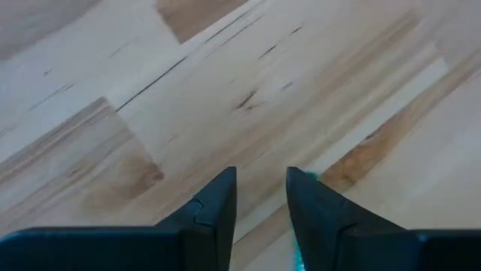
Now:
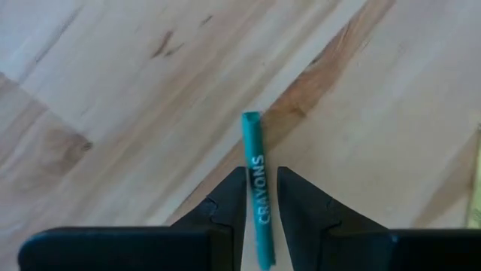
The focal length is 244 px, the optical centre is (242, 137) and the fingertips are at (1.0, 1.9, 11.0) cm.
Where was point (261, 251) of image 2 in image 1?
out of view
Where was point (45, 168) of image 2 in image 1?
[117, 189]
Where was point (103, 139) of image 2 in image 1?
[174, 172]
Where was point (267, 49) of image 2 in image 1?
[331, 119]
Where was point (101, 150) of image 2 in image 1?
[171, 182]
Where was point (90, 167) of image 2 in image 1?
[157, 196]
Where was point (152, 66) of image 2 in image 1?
[233, 116]
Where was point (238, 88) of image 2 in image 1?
[301, 149]
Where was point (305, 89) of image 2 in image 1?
[358, 160]
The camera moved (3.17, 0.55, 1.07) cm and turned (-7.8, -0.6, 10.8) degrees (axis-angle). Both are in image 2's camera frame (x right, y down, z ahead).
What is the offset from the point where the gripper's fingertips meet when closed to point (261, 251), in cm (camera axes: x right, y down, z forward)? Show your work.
Same point in image 1: out of view, so can't triangulate
Depth by eye ≈ 11.1 cm
Right of the camera = (x - centre x) · depth / focal length = (261 - 242) · 11.1 / 244 = 0.9 cm
Down from the camera = (y - centre y) · depth / focal length = (251 - 137) · 11.1 / 244 = 5.2 cm
From the fingertips = (right, down, depth) - fingertips = (0.9, 5.2, 11.1) - (1.0, 1.9, 11.0) = (-0.1, 3.3, 0.1) cm
Between the fingers? no
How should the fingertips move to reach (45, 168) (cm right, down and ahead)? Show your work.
Same point in image 1: (117, 189)
Lens distortion: small
Corrected for the turn = (117, 189) rotated by (7.8, 0.6, -10.8) degrees = (132, 176)
Disparity in x = 132 - 45 = 87 px
Pixels from centre = 132 - 242 = -110 px
Depth = (focal length · move right - pixels from centre · move ahead) / disparity = (244 · 3.17 - (-110) · 1.07) / 87 = (773.48 - (-117.7)) / 87 = 891.18 / 87 = 10.2 cm
Right of the camera = (x - centre x) · depth / focal length = (45 - 242) · 10.2 / 244 = -8.2 cm
Down from the camera = (y - centre y) · depth / focal length = (168 - 137) · 10.2 / 244 = 1.3 cm
From the fingertips = (right, down, depth) - fingertips = (-8.2, 1.3, 10.2) - (1.0, 1.9, 11.0) = (-9.2, -0.6, -0.8) cm
Between the fingers? no
